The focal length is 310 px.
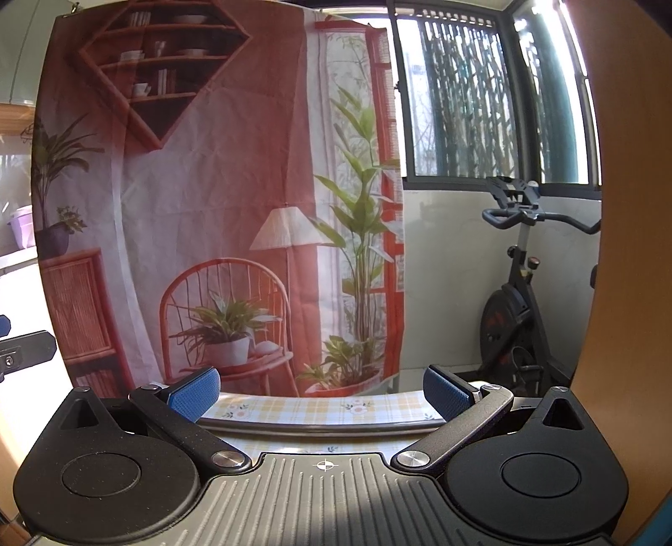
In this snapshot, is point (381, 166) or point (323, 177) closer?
point (323, 177)

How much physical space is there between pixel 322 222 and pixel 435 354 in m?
1.075

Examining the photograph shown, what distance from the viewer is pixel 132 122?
641mm

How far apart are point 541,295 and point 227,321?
134.6 cm

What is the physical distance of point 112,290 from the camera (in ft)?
2.355

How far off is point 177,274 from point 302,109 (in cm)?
63.2

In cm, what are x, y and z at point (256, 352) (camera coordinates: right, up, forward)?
(-21.2, -18.8, 97.8)

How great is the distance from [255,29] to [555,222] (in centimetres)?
143.4

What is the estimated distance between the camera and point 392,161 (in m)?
1.082

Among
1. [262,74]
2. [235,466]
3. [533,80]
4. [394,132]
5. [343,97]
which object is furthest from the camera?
[533,80]

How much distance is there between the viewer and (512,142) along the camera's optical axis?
1426 millimetres

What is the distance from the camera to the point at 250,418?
659 mm

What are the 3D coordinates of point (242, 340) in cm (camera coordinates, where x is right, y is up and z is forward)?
(-24.9, -14.6, 94.5)

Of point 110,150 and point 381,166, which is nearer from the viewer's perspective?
point 110,150

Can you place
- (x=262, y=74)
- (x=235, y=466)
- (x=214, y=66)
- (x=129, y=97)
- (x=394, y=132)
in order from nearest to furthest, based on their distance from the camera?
(x=235, y=466) → (x=129, y=97) → (x=214, y=66) → (x=262, y=74) → (x=394, y=132)

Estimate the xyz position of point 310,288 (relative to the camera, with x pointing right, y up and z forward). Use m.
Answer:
(-0.041, 0.016, 1.033)

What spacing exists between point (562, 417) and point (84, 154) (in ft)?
3.180

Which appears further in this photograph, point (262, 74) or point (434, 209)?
point (434, 209)

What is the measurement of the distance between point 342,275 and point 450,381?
3.212 feet

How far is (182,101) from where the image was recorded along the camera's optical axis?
689 millimetres

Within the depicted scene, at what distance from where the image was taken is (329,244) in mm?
1026

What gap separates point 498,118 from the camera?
139.8cm

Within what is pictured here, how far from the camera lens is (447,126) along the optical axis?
4.839ft
